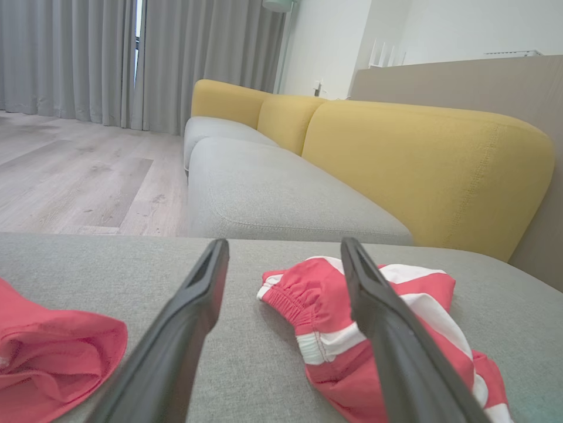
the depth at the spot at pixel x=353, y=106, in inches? 52.1 inches
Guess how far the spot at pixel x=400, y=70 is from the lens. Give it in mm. 1451 millimeters
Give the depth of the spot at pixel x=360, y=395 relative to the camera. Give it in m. 0.175 meters
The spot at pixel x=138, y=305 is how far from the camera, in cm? 24.7 centimeters
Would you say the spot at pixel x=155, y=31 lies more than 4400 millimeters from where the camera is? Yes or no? no
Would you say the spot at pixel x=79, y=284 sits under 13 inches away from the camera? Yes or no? yes
